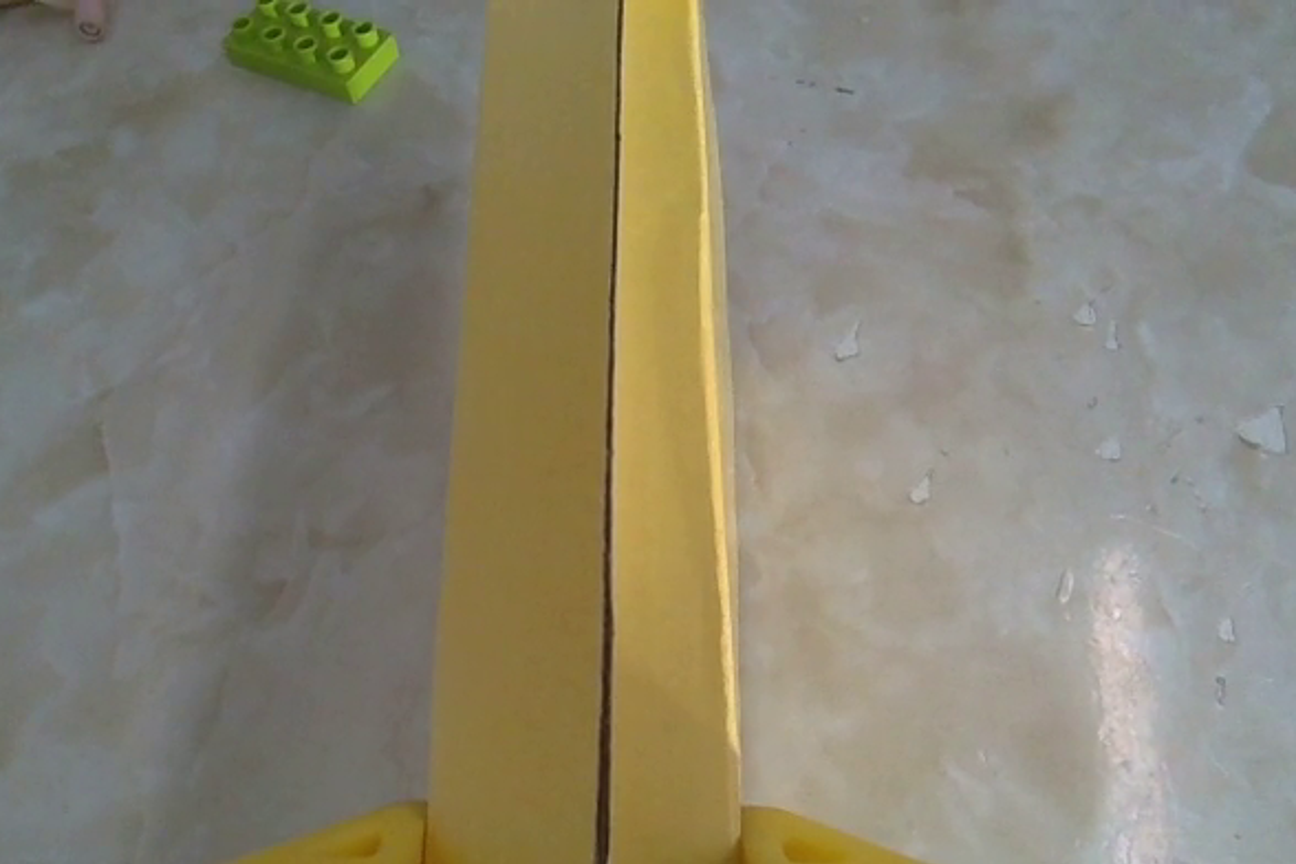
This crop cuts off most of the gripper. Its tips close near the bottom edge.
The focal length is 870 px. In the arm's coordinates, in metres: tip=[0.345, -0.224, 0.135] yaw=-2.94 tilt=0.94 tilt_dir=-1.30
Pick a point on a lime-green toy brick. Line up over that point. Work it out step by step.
Lime-green toy brick: pixel (309, 49)
Going straight down, the gripper lands at: (583, 852)
Offset right in the image ≈ -0.114 m
Offset up in the image ≈ 0.301 m
Image right, in the arm's axes = (cos(yaw), sin(yaw)) = (cos(-2.94), sin(-2.94)) = (-0.980, -0.200)
Image up, in the arm's axes = (-sin(yaw), cos(yaw)) = (0.200, -0.980)
Move = offset right × image right + offset up × image up = -0.114 × (-0.980, -0.200) + 0.301 × (0.200, -0.980) = (0.172, -0.272) m
Goal = tip + move = (0.345, -0.224) + (0.172, -0.272) = (0.517, -0.496) m
Length of the move = √(0.172² + (-0.272)²) = 0.322 m
Lined up already (within 0.02 m)? 0.322 ≥ 0.02, so no
